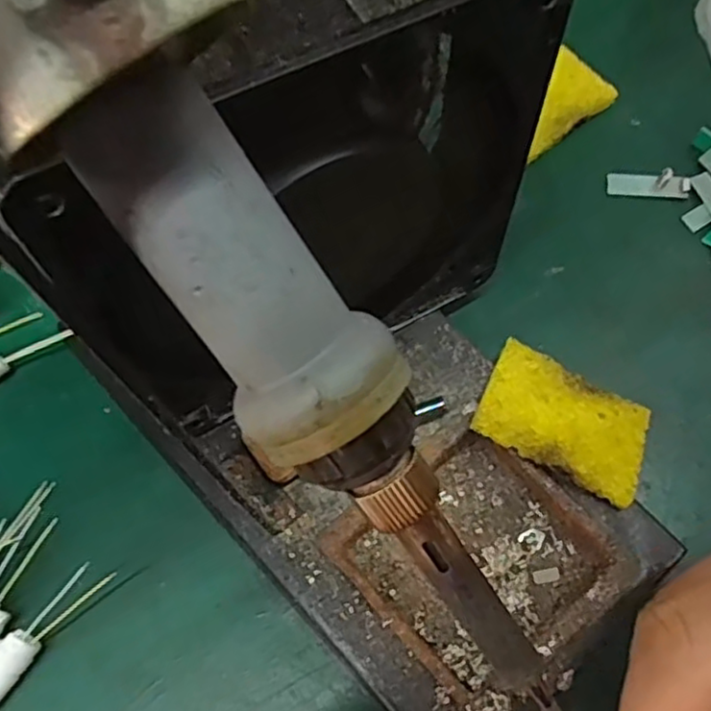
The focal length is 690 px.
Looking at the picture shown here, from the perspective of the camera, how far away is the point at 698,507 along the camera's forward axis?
21.9cm

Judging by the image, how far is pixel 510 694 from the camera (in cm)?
18.6

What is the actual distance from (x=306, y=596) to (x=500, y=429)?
7.8 cm

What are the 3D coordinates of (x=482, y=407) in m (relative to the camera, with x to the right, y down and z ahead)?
(0.040, 0.017, 0.214)

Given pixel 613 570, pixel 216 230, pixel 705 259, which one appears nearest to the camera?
pixel 216 230

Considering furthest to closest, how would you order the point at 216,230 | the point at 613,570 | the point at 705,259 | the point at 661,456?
1. the point at 705,259
2. the point at 661,456
3. the point at 613,570
4. the point at 216,230

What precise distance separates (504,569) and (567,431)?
48mm

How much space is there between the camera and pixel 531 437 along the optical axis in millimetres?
211

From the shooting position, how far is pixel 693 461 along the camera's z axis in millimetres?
227

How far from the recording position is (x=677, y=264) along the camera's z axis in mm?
260

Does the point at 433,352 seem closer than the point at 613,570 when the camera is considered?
No

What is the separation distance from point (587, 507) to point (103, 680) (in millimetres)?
158

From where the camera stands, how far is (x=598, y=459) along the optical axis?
0.694 ft

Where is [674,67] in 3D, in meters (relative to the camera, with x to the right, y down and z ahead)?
(0.133, -0.119, 0.290)

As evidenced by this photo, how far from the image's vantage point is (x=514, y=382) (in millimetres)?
223

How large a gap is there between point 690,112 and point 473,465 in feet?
0.587

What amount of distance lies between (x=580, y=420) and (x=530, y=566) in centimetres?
5.1

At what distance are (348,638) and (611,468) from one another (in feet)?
0.320

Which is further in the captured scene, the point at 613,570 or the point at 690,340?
the point at 690,340

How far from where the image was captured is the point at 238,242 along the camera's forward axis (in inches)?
3.22

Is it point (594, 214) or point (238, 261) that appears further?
point (594, 214)

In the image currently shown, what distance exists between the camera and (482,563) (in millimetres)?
210

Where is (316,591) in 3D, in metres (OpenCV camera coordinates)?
(-0.012, 0.072, 0.204)
